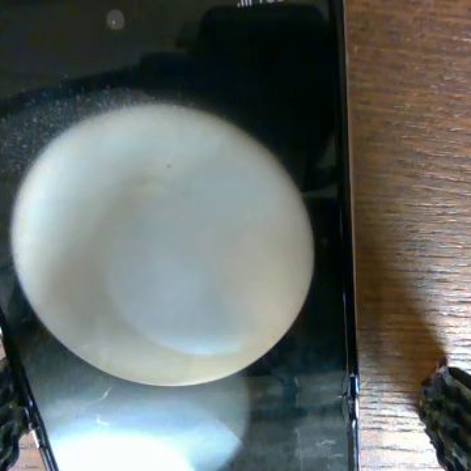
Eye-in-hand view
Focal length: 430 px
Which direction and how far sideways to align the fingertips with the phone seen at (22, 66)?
left by 3.9 cm
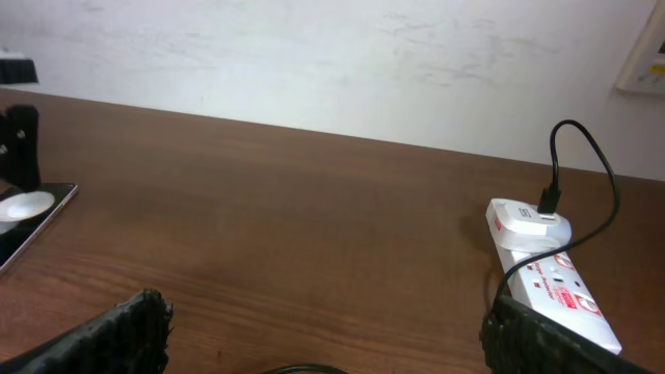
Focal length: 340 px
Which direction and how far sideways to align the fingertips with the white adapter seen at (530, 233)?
right by 19.9 cm
